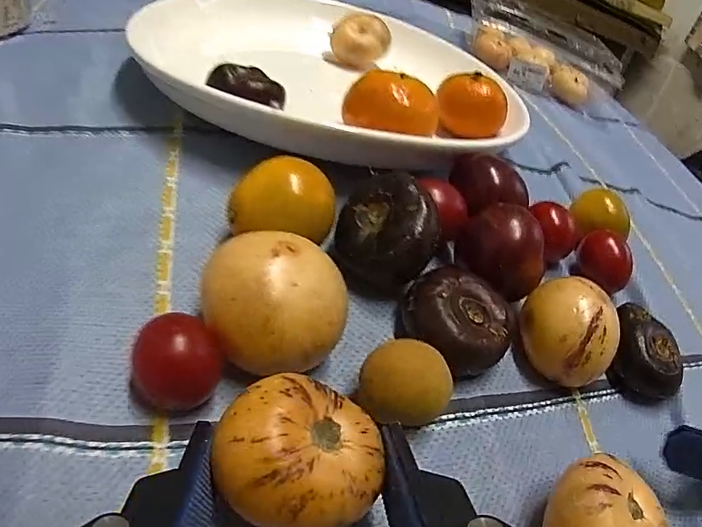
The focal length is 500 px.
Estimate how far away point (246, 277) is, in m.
0.136
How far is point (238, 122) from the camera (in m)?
0.208
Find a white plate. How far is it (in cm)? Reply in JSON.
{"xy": [178, 35], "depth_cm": 28.7}
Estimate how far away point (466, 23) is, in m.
0.546
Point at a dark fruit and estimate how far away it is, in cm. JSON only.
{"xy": [451, 308], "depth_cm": 16.4}
